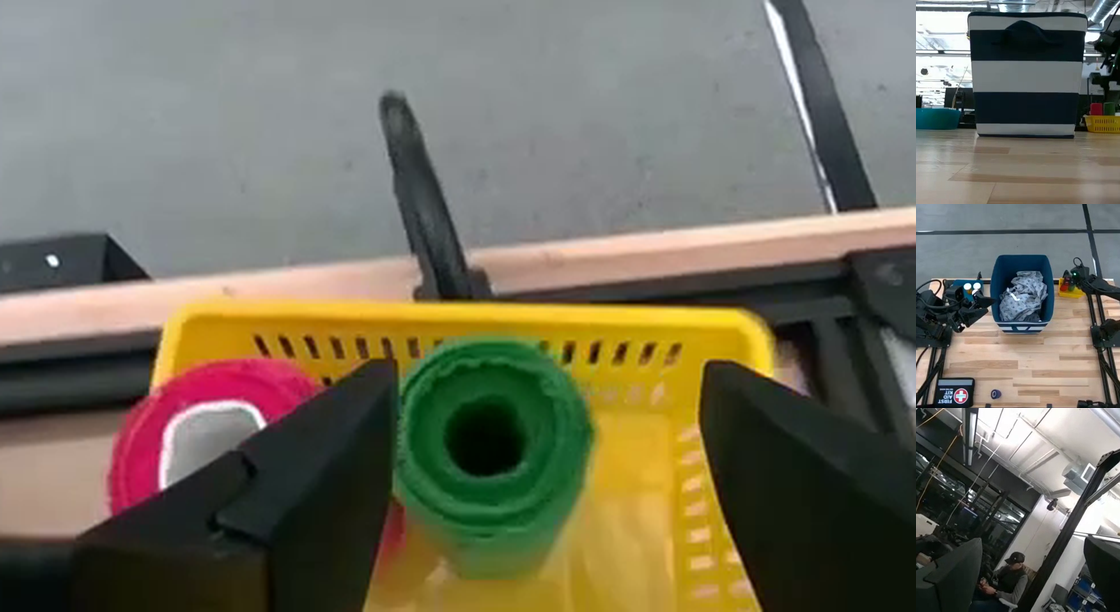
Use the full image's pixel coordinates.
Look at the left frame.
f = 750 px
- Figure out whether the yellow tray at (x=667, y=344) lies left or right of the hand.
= right
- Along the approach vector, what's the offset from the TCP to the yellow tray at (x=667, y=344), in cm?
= 8.1
